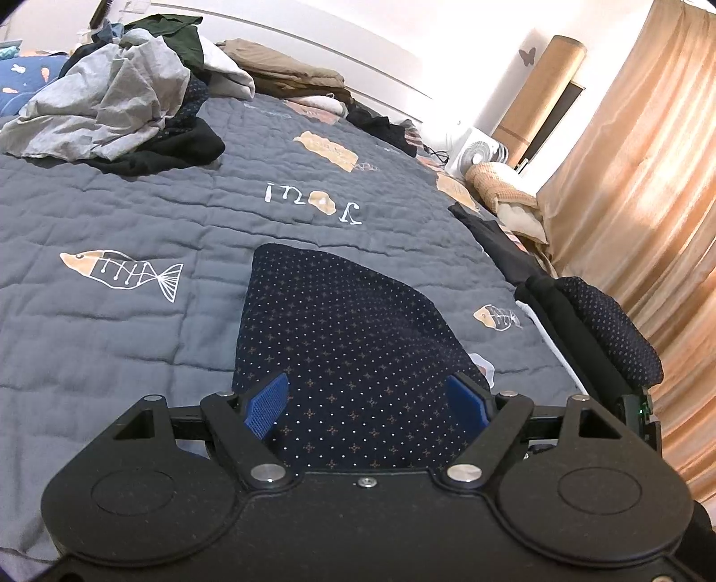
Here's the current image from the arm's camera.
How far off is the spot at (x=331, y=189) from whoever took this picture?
approximately 625 mm
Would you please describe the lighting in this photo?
Bright, with the upper background overexposed
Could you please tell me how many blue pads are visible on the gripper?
Two blue pads
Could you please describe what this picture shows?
A black gripper with blue pads is in front of a dark dotted garment laid on a grey quilted bed, with piles of clothes around it and a peach-coloured curtain to the right.
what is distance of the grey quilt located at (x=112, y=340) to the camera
approximately 205 mm
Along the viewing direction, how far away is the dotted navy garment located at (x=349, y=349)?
approximately 247 mm
